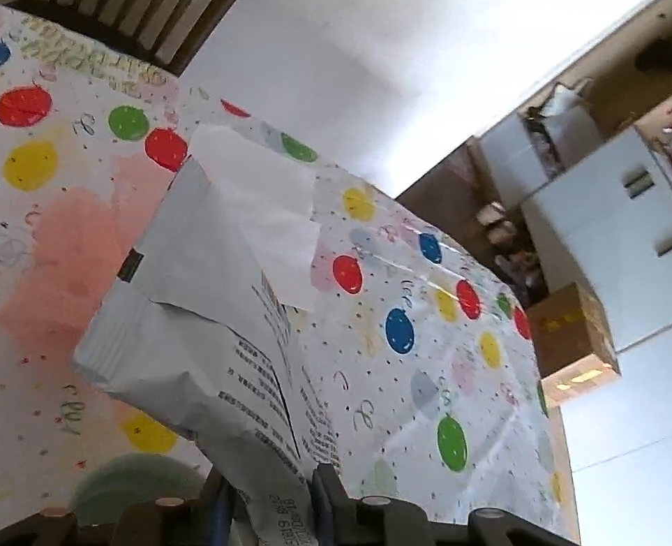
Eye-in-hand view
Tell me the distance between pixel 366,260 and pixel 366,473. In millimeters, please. I'd say 208 mm.
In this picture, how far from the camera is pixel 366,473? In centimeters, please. Its depth is about 37.2 cm.
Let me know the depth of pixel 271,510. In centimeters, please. The camera is 11.5 cm from pixel 271,510.
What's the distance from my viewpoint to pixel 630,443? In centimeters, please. Looks like 177.3 cm.
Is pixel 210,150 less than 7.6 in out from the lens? no
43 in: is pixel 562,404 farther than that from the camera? yes
